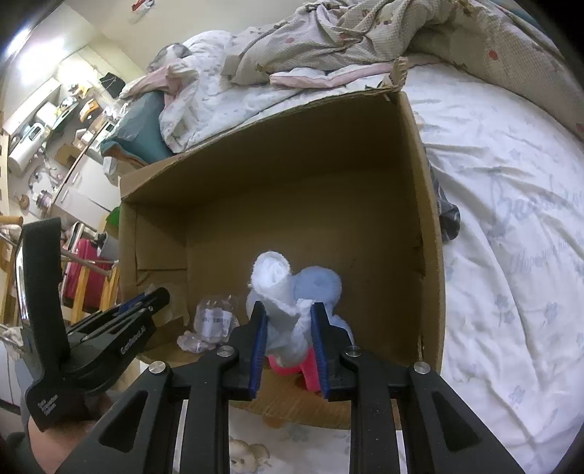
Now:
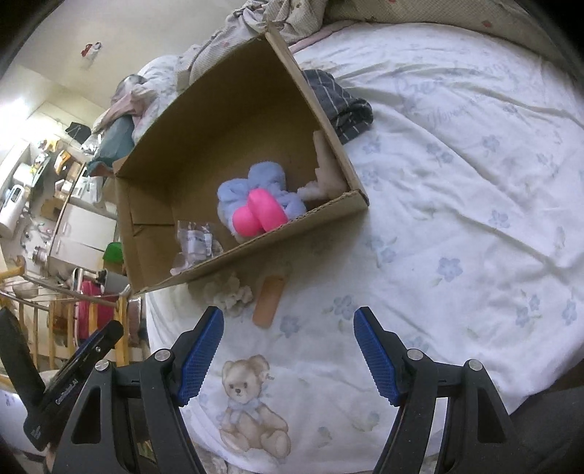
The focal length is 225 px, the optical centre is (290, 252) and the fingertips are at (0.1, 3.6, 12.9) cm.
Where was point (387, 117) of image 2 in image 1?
[472, 238]
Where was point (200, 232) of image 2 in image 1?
[219, 309]
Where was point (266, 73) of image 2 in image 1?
[365, 131]
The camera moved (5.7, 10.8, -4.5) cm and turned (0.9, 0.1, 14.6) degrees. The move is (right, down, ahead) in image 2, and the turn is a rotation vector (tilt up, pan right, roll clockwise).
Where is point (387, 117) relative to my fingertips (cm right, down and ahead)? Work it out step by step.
Match in image 1: (472, 238)
Lens distortion: too large to triangulate
Depth ≈ 22.3 cm
Right of the camera ≈ 12.1 cm
Down from the camera ≈ -16.7 cm
From the fingertips = (right, down, depth) - fingertips = (12.1, -16.7, 22.3) - (0.1, 3.6, 12.9) = (12.0, -20.3, 9.4) cm
Between the fingers? no
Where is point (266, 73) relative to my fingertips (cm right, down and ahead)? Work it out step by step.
Match in image 1: (365, 131)
Lens distortion: too large to triangulate
Depth ≈ 18.8 cm
Right of the camera ≈ -2.6 cm
Down from the camera ≈ -19.7 cm
From the fingertips = (right, down, depth) - fingertips = (-2.6, -19.7, 18.8) - (0.1, 3.6, 12.9) = (-2.7, -23.3, 5.9) cm
Between the fingers? no
